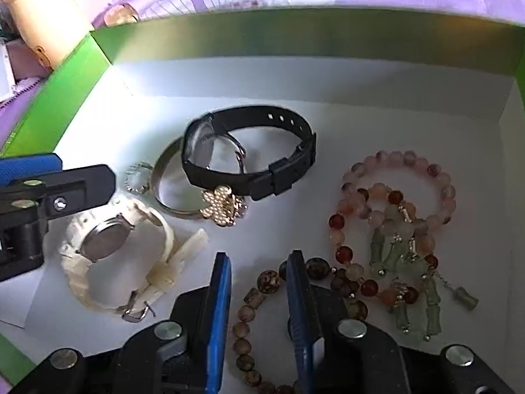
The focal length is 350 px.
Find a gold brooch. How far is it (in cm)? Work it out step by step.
Pixel: (227, 207)
Opposite edges: (213, 221), (231, 189)
Size in the image = sqrt((231 - 213)^2 + (221 - 189)^2) = 37 px
Physical size: about 1.9 cm
Distance = focal length * physical size / size in the image = 350 * 1.9 / 37 = 18.0 cm
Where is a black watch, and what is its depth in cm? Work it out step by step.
Pixel: (277, 179)
Opposite edges: (181, 153), (315, 153)
Size in the image = 315 - 181 = 134 px
Physical size: about 7.0 cm
Distance = focal length * physical size / size in the image = 350 * 7.0 / 134 = 18.3 cm
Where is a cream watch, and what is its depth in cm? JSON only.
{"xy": [96, 233], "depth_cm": 16.7}
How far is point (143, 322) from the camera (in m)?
0.164
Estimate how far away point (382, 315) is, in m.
0.140
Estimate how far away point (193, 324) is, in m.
0.082
